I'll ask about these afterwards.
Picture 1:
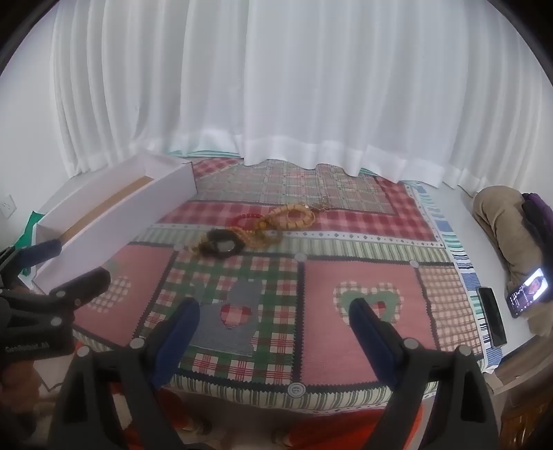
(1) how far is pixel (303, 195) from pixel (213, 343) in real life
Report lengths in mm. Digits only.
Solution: 416
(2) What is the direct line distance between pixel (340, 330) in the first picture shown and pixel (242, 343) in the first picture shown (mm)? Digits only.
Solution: 144
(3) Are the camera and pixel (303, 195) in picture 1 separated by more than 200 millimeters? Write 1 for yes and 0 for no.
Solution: 1
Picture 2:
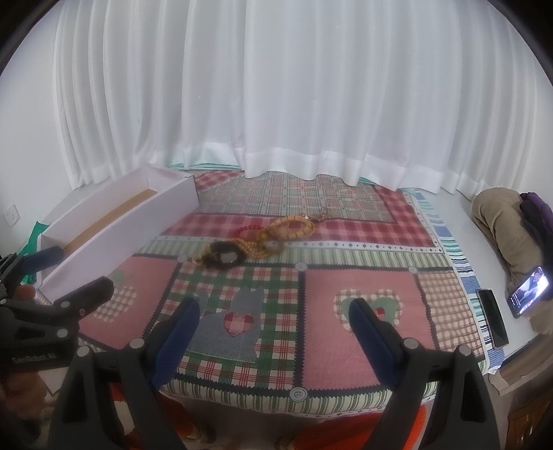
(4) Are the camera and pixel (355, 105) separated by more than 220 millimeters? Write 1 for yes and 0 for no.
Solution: 1
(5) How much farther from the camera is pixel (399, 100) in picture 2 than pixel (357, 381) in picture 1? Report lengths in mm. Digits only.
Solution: 249
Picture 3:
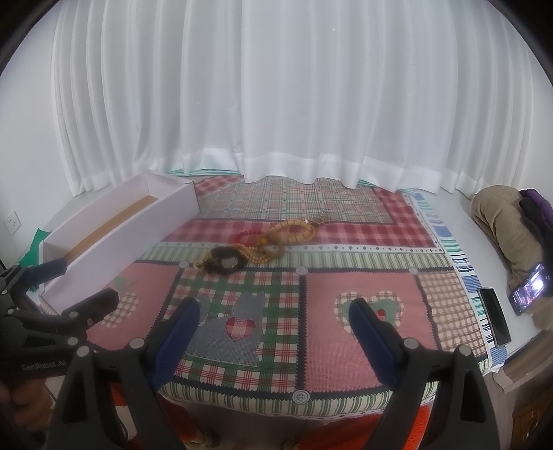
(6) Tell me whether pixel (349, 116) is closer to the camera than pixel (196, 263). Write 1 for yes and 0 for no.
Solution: 0
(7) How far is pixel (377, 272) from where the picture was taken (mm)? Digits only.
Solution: 385
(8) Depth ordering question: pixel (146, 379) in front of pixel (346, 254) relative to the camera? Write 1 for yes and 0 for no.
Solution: 1
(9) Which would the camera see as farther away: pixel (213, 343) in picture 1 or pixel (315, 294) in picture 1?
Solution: pixel (315, 294) in picture 1
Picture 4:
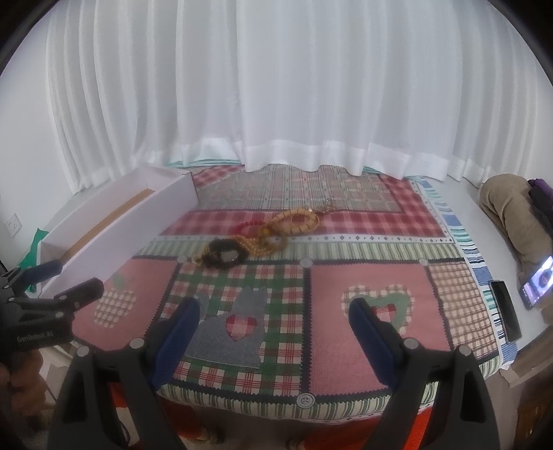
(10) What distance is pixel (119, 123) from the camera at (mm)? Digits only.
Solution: 631
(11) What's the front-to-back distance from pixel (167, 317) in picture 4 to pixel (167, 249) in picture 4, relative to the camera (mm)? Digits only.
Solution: 121
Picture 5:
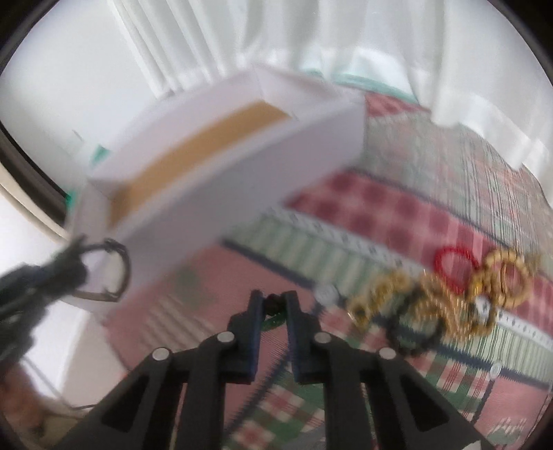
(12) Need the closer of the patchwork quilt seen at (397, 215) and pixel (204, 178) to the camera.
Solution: pixel (204, 178)
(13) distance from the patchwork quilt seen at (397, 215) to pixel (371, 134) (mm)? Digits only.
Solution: 160
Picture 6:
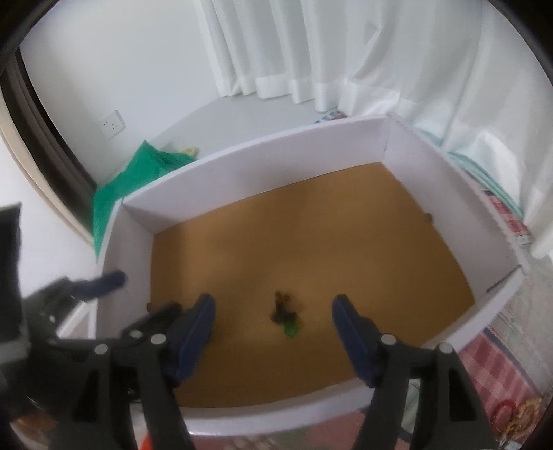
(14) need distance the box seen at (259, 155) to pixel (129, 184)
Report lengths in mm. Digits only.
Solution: 380
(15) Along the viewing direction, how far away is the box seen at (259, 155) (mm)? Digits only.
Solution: 281
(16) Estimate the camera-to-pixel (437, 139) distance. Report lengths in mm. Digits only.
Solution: 327
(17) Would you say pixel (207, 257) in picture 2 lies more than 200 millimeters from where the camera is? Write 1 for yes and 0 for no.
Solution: 1
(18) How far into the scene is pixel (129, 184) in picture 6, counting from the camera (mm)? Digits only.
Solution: 438
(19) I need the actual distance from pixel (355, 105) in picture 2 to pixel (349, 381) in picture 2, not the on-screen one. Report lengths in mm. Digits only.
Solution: 685
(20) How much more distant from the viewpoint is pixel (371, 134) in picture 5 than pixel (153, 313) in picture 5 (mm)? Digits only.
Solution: 56
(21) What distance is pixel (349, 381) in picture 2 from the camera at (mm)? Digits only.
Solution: 231
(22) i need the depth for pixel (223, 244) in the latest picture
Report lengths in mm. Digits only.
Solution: 301
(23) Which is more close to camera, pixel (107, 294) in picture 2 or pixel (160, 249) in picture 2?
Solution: pixel (107, 294) in picture 2
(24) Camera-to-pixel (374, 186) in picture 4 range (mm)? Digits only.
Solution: 564
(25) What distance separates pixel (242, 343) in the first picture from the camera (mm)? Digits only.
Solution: 271
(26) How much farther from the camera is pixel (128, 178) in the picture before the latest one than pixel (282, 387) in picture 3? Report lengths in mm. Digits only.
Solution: 162
